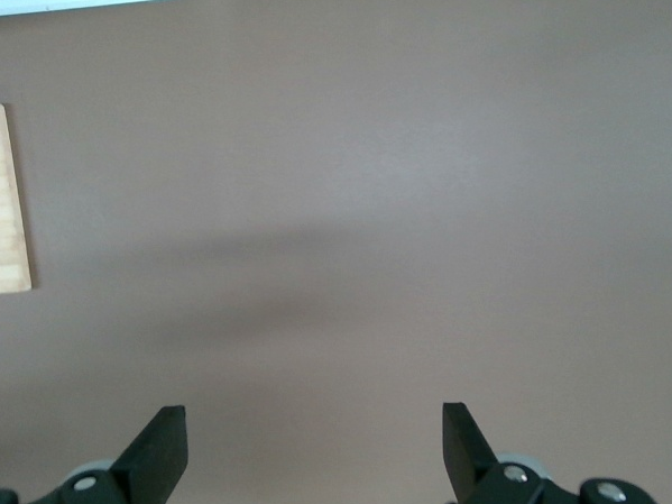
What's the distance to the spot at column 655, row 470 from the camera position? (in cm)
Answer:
60.4
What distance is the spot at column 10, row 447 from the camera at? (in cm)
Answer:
60.8
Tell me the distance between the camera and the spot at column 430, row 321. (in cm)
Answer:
58.2
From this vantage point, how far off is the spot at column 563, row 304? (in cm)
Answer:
57.7
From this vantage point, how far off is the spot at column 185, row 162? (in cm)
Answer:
55.9
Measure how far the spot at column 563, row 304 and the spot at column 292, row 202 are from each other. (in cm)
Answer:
38.8
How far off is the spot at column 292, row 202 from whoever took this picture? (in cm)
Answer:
56.4
